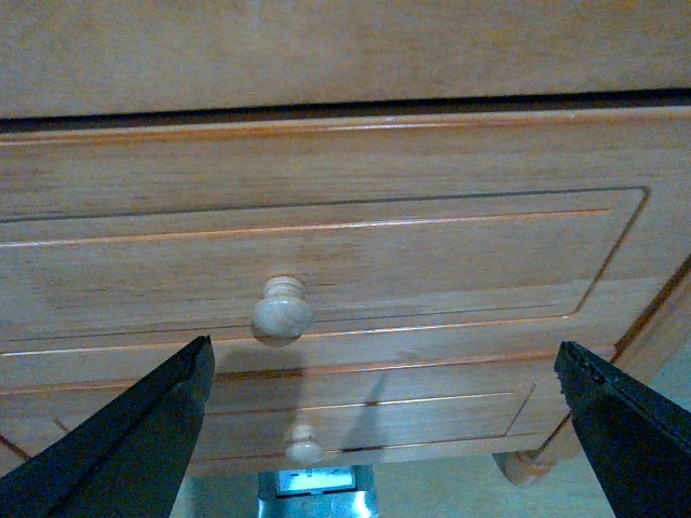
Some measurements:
Out of the point at (x=566, y=157) and the point at (x=309, y=356), the one further from the camera is the point at (x=309, y=356).
Out of the drawer at (x=454, y=259) and the point at (x=606, y=43), the one further from the camera is the drawer at (x=454, y=259).
Out of the point at (x=444, y=418) and the point at (x=227, y=178), the one further from the camera is the point at (x=444, y=418).
Out of the point at (x=485, y=408) and the point at (x=553, y=202), the one further from the camera is the point at (x=485, y=408).
As the crow flies, the point at (x=444, y=418) to the point at (x=227, y=178) is 8.4 in.
